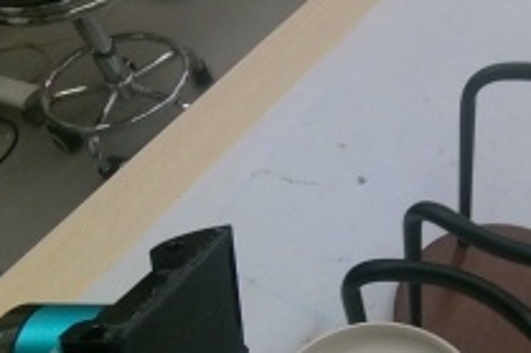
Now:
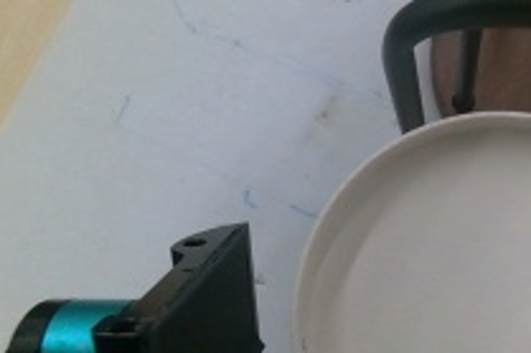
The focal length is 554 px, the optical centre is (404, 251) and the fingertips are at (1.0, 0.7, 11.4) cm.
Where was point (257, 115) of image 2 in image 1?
[256, 335]
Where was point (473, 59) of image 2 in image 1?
[418, 307]
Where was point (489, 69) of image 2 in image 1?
[433, 318]
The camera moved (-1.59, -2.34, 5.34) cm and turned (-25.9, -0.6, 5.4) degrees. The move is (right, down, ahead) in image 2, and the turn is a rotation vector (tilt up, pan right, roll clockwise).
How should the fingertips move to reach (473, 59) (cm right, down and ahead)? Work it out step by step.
Same point in image 1: (418, 307)
Lens distortion: small
Without the rotation = (418, 307) rotated by (25.9, 0.6, -5.4) degrees = (418, 46)
Parallax in x = 418 − 473 = -55 px
Pixels from centre = 418 − 404 = 14 px
Depth = (focal length × move right − pixels from centre × move ahead) ÷ parallax = (554 × (-1.59) − 14 × 5.34) ÷ (-55) = (-880.86 − 74.76) ÷ (-55) = -955.62 ÷ (-55) = 17.4 cm
Right of the camera = (x − centre x) × depth ÷ focal length = (473 − 404) × 17.4 ÷ 554 = 2.2 cm
Down from the camera = (y − centre y) × depth ÷ focal length = (59 − 251) × 17.4 ÷ 554 = -6.0 cm
Offset = (right, down, depth) − fingertips = (2.2, -6.0, 17.4) − (1.0, 0.7, 11.4) = (1.2, -6.7, 6.0) cm
Would closing now pinch that exact spot? no
